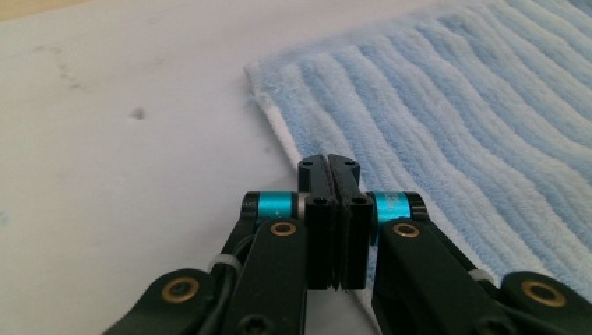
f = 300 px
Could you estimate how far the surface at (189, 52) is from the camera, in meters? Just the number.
0.15
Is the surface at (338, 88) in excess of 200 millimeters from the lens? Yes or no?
No
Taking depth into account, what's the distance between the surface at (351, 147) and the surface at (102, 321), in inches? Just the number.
4
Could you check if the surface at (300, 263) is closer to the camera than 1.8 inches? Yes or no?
No
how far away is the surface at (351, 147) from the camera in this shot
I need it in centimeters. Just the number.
13
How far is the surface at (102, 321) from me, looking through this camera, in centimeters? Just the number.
9
